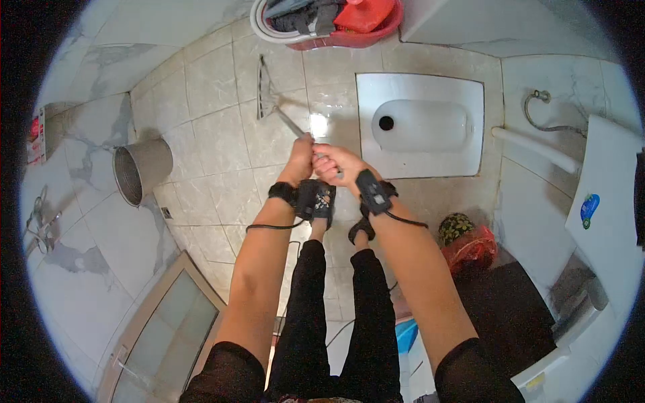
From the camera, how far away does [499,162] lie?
743mm

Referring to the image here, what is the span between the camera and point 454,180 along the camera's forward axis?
0.822 metres

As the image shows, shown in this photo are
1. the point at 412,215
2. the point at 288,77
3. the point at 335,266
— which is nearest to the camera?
the point at 288,77

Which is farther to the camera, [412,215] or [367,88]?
[412,215]

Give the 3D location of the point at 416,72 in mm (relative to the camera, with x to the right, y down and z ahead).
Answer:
(312, -497, 649)

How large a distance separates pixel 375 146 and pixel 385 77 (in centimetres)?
29.0

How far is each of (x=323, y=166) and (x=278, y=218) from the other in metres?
0.131

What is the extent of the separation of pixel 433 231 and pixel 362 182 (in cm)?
77.0

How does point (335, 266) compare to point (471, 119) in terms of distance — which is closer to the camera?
point (471, 119)

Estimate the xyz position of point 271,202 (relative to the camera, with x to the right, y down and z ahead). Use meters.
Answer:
(-0.118, 0.005, 0.364)

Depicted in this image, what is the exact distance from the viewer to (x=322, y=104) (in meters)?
0.733

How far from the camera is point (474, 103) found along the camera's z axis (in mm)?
663

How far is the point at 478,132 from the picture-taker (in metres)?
0.718

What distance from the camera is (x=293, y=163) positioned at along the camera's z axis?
404mm

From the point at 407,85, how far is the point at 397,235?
66.1 cm

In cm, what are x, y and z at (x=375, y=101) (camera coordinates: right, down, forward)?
(15.4, -38.3, 73.3)

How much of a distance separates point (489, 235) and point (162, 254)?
1.805m

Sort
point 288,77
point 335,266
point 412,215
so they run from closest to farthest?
1. point 288,77
2. point 412,215
3. point 335,266

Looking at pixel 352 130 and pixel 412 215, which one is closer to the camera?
pixel 352 130

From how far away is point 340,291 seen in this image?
1.171 meters

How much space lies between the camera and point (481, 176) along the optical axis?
0.790 meters

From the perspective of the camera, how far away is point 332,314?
1344 millimetres

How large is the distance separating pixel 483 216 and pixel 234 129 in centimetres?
125.7
